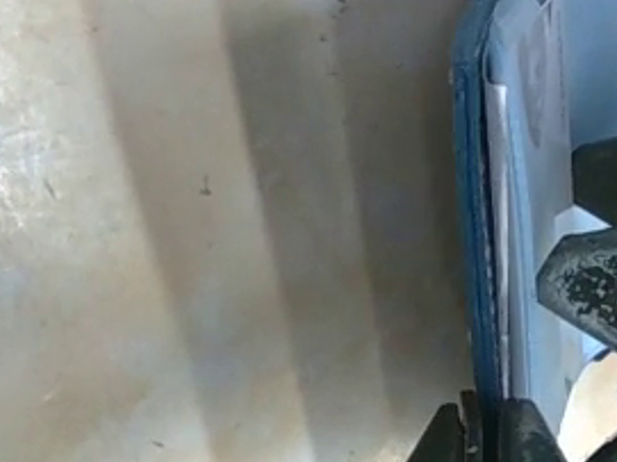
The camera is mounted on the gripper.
Input: farther from camera: point (160, 76) than point (415, 422)? (Y/N)
Output: N
Input: Camera-wise, point (581, 194) or point (344, 89), which is closer? Answer in a sentence.
Output: Of point (581, 194) and point (344, 89), the lower depth value goes to point (344, 89).
Input: I'd like the distance from the camera to point (112, 337). Answer in a sentence.
Output: In camera coordinates, point (112, 337) has a depth of 5.9 inches.
Input: What distance separates point (395, 10) from the camera? Answer in a sentence.
Output: The estimated depth of point (395, 10) from the camera is 7.0 inches.
